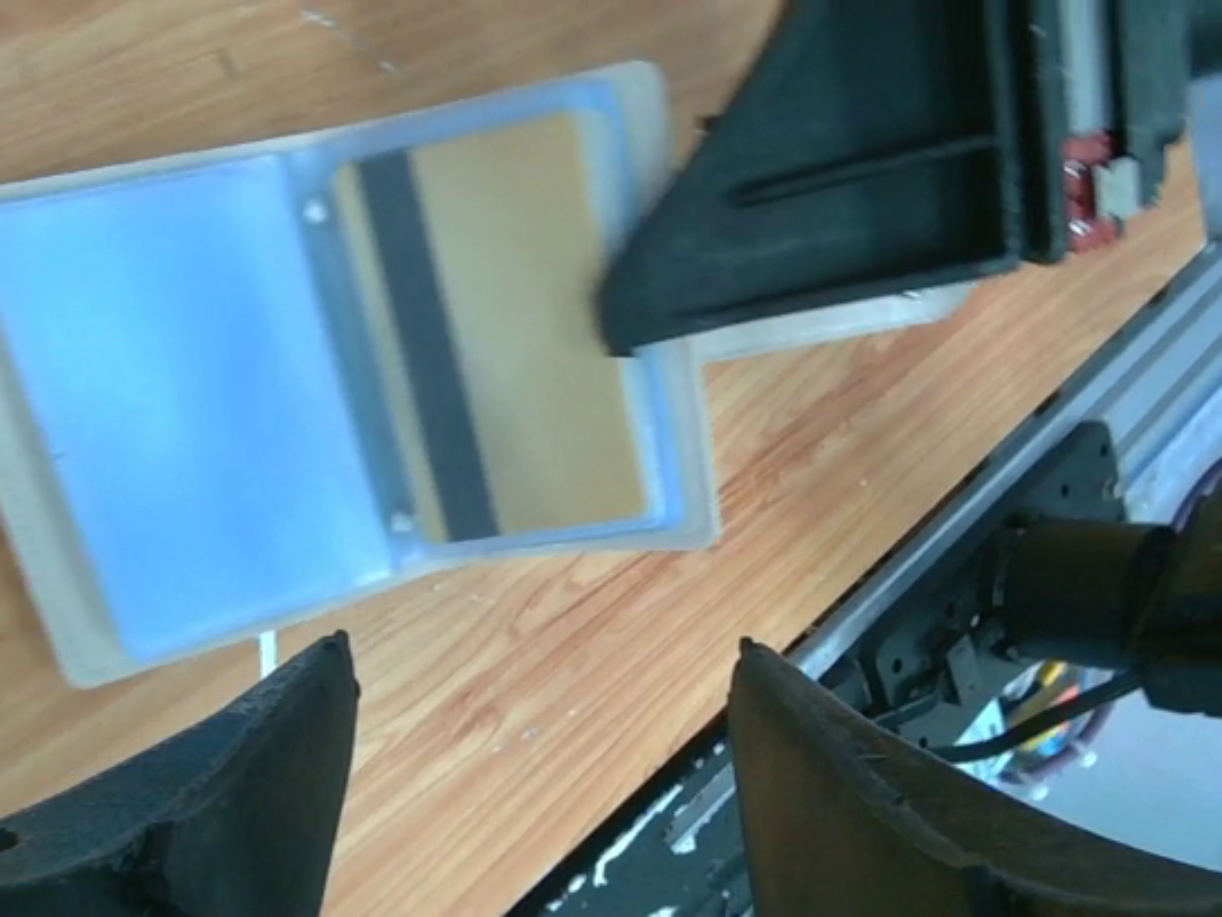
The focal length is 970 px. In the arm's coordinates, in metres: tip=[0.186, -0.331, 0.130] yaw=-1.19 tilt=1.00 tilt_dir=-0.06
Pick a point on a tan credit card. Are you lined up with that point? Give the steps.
Tan credit card: pixel (472, 230)
Spot straight below the gripper: (309, 609)
Offset right in the picture ≈ 0.018 m
Offset up in the picture ≈ 0.083 m
Picture right, in the arm's axes = (cos(yaw), sin(yaw)) = (cos(-1.19), sin(-1.19)) = (0.372, -0.928)
Picture up, in the arm's axes = (-sin(yaw), cos(yaw)) = (0.928, 0.372)
Move = offset right × picture right + offset up × picture up = 0.018 × (0.372, -0.928) + 0.083 × (0.928, 0.372) = (0.084, 0.014) m
Goal = tip + move = (0.186, -0.331) + (0.084, 0.014) = (0.270, -0.317) m
Length of the move = √(0.084² + 0.014²) = 0.085 m
Lined up (within 0.02 m)? 0.085 ≥ 0.02, so no
